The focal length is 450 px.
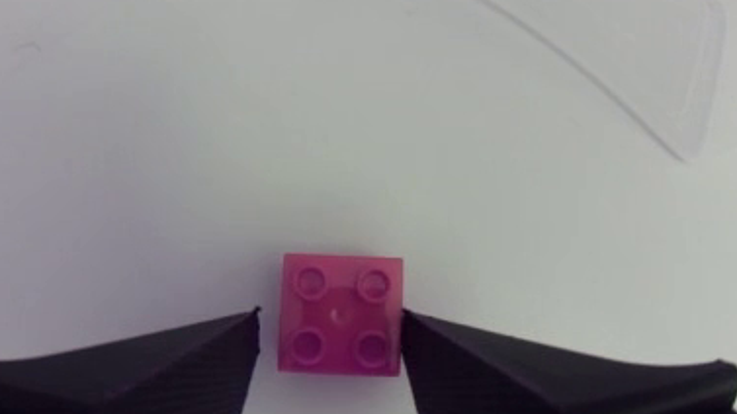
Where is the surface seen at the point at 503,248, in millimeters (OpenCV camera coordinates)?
(43, 13, 137)

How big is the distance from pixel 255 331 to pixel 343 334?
24 mm

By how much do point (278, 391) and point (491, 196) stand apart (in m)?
0.091

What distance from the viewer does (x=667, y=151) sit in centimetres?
15.1

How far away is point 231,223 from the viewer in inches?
5.32

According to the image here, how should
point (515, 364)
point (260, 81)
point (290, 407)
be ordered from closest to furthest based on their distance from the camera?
point (515, 364) < point (290, 407) < point (260, 81)

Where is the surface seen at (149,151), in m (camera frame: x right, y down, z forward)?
(-0.076, -0.019, 0.140)

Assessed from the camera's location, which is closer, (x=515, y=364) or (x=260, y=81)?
(x=515, y=364)

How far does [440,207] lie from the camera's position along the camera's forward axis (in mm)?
140

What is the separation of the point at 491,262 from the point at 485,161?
34mm

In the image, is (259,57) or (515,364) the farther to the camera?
(259,57)

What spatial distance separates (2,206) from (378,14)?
167 millimetres

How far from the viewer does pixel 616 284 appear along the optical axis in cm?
13.6

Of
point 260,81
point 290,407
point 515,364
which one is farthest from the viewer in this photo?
point 260,81

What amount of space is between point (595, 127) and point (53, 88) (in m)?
0.216

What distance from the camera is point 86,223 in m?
0.132

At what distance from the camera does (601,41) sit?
163 millimetres

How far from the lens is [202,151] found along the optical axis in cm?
14.1

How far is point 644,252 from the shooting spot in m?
0.139

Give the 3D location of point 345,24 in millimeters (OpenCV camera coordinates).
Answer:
(-8, -69, 157)

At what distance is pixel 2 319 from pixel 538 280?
191 millimetres

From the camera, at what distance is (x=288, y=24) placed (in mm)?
156

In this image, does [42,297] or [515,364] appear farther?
[42,297]
